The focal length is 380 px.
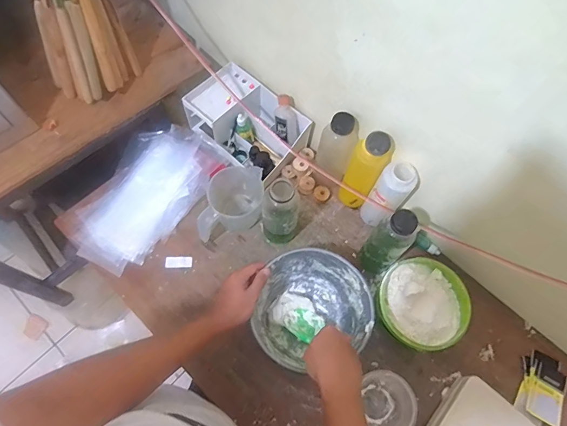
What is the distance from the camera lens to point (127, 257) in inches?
28.32

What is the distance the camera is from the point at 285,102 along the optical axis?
75.4cm

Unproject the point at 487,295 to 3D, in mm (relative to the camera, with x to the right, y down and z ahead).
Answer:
(400, 163, 747)

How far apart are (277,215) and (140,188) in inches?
12.69

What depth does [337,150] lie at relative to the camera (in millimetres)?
737

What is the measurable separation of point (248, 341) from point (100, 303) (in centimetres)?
91.0

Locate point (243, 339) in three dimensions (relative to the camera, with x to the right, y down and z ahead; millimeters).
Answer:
(-70, 221, 667)

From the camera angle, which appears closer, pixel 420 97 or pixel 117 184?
pixel 420 97

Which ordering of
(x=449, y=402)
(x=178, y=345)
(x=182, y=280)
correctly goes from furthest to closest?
(x=182, y=280) > (x=449, y=402) > (x=178, y=345)

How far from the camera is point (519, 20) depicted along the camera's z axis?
462 mm

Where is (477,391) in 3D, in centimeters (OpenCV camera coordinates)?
(31.3, 28.7, 61.3)

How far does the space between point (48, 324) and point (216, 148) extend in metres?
0.989

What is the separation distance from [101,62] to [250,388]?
64.5cm

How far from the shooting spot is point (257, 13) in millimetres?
714

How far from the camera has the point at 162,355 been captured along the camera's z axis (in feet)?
1.593

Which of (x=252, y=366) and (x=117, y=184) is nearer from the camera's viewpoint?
(x=252, y=366)

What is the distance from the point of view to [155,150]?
0.814 meters

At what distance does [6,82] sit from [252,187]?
0.569 m

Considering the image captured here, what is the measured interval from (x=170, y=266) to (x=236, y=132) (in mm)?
307

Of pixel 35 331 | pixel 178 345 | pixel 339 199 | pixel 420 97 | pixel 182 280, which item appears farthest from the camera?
pixel 35 331

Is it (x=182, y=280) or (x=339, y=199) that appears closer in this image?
(x=182, y=280)

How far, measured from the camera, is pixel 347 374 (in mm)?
453

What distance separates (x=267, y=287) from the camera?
679 millimetres
